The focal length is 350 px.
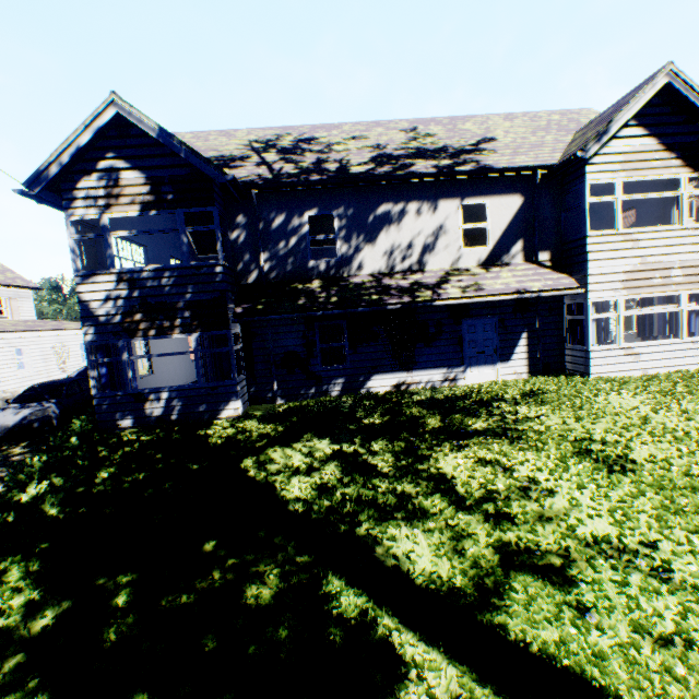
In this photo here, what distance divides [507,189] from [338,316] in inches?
273

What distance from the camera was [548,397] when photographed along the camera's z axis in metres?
9.75

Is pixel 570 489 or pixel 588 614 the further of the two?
pixel 570 489

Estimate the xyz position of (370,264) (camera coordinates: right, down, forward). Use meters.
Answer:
(0.70, -2.77, 11.43)

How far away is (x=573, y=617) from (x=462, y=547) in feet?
4.29

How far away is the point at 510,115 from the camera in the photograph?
631 inches

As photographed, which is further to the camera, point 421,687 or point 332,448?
point 332,448

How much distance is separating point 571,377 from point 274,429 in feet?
30.7

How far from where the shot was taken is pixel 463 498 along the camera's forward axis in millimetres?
5535

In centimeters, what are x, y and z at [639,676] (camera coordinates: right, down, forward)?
(260, 293, 313)

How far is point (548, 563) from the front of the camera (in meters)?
4.29

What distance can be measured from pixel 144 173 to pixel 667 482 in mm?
13547

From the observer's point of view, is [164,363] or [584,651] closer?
[584,651]

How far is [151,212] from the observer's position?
32.2 feet

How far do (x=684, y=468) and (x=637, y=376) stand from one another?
6.12 meters

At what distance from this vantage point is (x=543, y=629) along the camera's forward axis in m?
3.56

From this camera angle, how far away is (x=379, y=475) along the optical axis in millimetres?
6473

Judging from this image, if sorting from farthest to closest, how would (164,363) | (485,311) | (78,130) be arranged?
(164,363)
(485,311)
(78,130)

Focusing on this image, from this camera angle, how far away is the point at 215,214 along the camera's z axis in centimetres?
992

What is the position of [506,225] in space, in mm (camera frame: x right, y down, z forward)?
(5185, -4101, 11562)

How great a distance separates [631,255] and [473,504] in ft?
33.0

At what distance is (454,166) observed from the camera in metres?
11.3

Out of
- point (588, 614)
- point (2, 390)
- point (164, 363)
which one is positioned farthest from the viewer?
point (2, 390)
